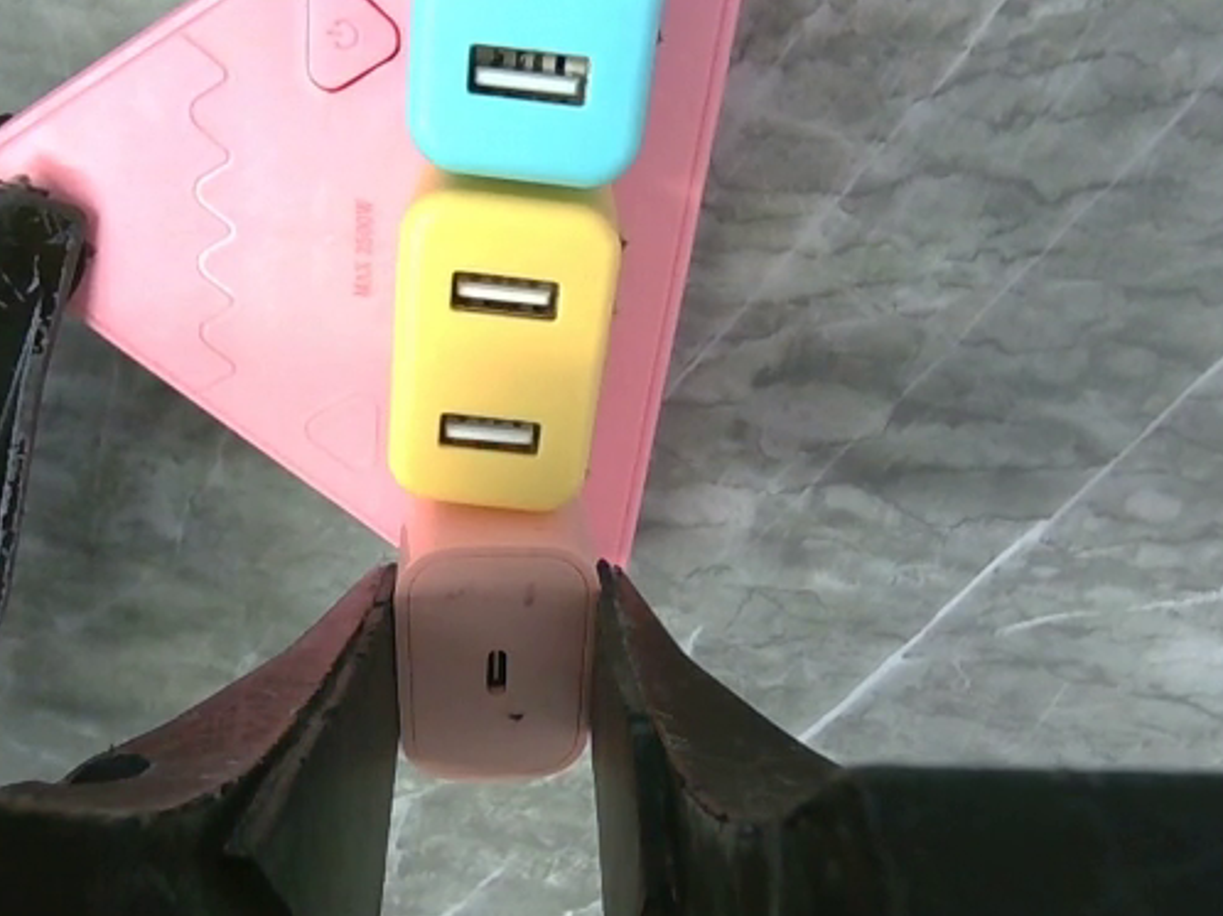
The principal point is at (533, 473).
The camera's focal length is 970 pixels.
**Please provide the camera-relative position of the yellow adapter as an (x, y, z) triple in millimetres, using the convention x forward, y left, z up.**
(118, 3, 22)

